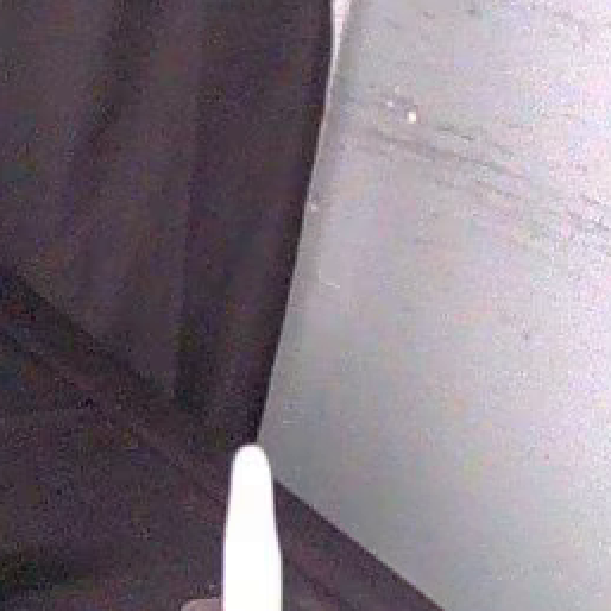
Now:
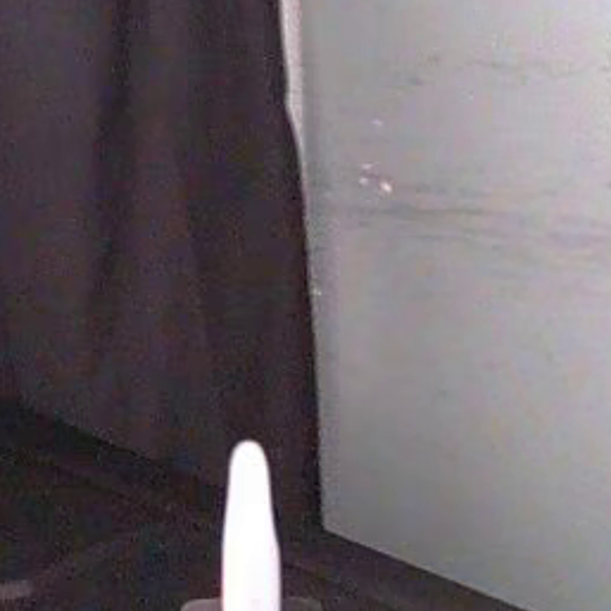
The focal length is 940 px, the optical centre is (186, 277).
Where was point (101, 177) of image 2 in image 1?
[116, 30]
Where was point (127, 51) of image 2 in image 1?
out of view
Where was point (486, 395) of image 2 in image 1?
[452, 357]
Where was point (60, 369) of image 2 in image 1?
[28, 221]
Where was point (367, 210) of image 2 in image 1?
[385, 136]
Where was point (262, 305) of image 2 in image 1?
[251, 207]
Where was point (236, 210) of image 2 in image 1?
[249, 101]
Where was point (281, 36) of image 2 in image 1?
out of view
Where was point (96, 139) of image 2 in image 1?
out of view
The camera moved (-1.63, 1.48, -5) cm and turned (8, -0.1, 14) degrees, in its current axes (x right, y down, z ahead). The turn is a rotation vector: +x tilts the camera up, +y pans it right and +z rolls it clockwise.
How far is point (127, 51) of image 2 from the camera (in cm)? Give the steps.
Match in image 1: out of view, so can't triangulate
Depth by eye ≈ 89.7 cm
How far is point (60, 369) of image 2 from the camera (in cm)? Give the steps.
Match in image 1: (28, 221)
Lens distortion: small
With the camera's turn undone = (28, 221) rotated by (-8, 0.1, -14) degrees = (36, 391)
Shift in x = 36 - 60 = -24 px
Pixels from centre = 36 - 186 = -150 px
Depth = (focal length × move right - pixels from centre × move ahead) / shift = (940 × (-1.63) - (-150) × (-5)) / (-24) = (-1532.2 - 750) / (-24) = -2282.2 / (-24) = 95.1 cm
